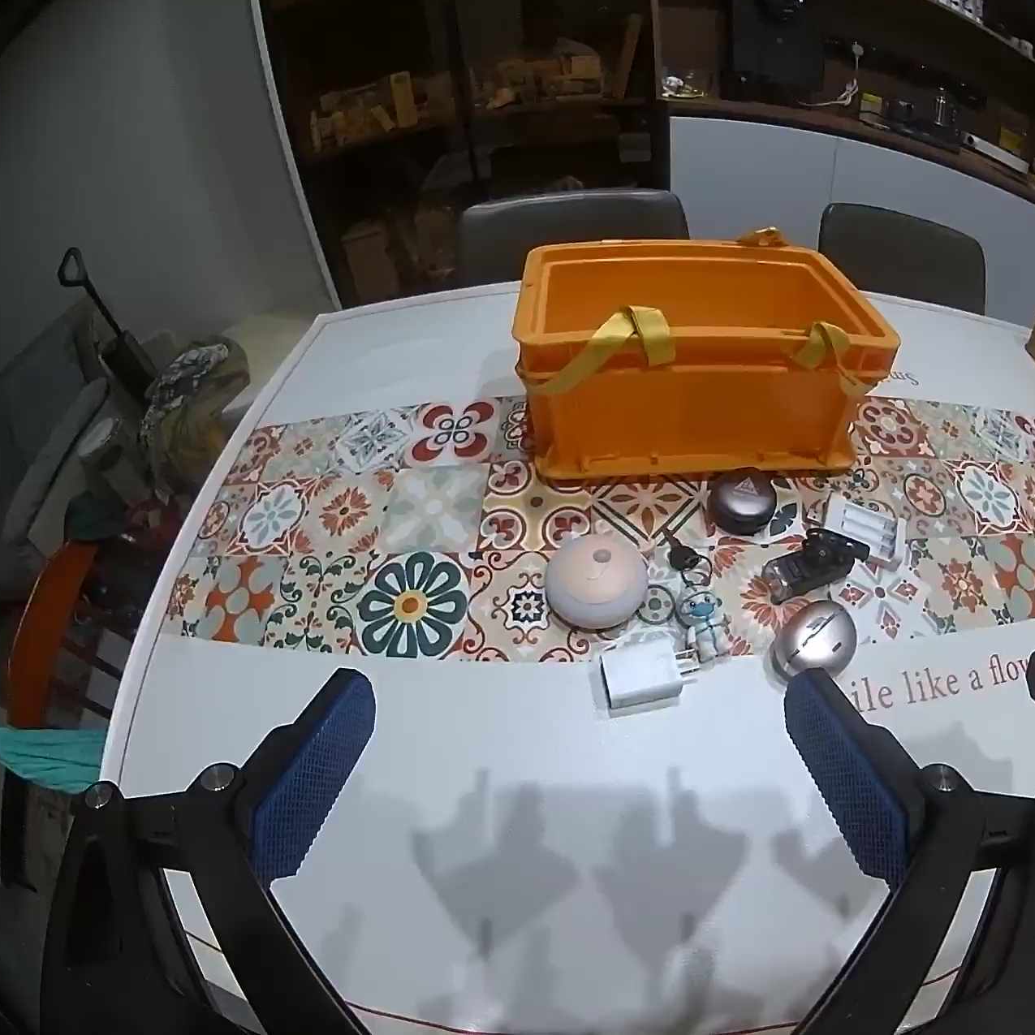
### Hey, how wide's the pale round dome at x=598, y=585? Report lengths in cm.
7.1 cm

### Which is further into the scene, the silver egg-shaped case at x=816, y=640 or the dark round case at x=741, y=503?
the dark round case

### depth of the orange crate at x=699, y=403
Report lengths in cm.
36.6 cm

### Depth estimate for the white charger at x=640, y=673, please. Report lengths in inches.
11.8 in

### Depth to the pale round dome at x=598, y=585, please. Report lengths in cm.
33.1 cm

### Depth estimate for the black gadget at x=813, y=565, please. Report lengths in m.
0.335 m

